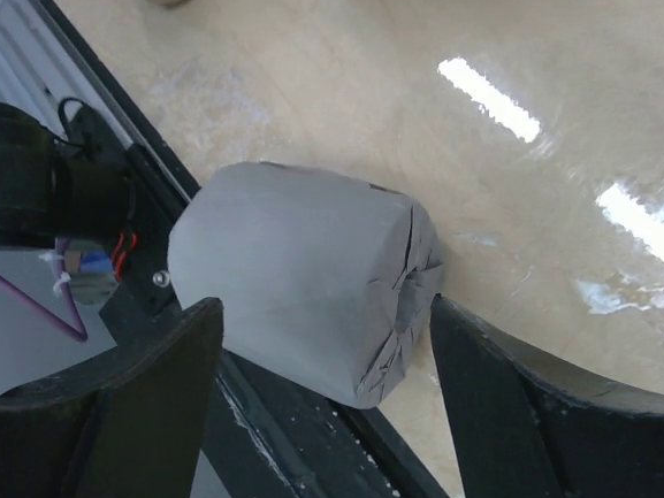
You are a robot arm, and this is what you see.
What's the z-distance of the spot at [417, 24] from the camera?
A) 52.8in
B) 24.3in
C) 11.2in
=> C
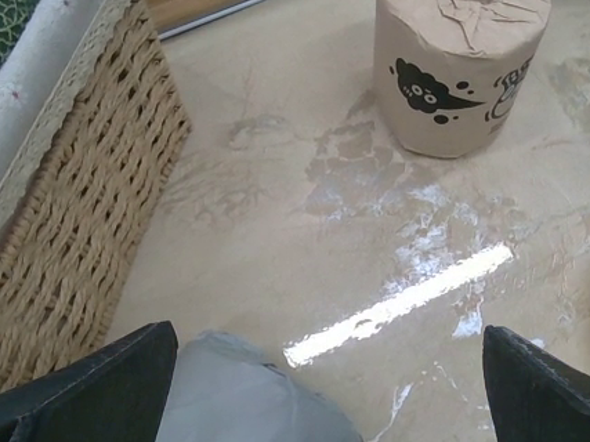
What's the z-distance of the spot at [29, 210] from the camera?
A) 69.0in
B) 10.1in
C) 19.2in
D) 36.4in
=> B
